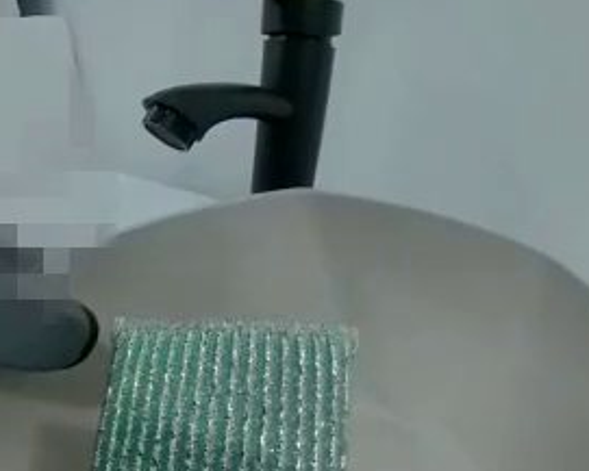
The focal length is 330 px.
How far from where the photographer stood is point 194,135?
0.136 metres

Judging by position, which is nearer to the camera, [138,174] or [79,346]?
[79,346]

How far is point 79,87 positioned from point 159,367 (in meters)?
0.459

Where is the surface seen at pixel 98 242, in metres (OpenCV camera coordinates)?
(-0.075, -0.001, 0.115)

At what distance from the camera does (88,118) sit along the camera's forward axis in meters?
0.398

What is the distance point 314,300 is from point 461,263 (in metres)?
0.070

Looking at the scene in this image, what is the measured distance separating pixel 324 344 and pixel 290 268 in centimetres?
6.1

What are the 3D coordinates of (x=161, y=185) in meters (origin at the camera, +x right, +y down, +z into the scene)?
(-0.151, -0.065, 0.376)

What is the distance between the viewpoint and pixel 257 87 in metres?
0.175

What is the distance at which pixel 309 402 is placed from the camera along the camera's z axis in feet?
0.287

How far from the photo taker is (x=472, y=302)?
151mm

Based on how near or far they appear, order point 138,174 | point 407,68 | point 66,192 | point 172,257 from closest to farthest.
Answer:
point 172,257 < point 407,68 < point 66,192 < point 138,174

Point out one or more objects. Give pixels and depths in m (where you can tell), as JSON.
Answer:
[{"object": "matte black single-lever faucet", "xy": [268, 64], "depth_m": 0.184}, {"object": "cream-coloured round pan", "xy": [529, 422]}]

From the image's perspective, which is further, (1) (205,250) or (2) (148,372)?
(1) (205,250)

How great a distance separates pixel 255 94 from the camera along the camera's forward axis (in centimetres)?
17.0

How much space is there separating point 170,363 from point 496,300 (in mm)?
145

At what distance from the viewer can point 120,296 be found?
11.6 centimetres

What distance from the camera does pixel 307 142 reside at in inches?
7.92
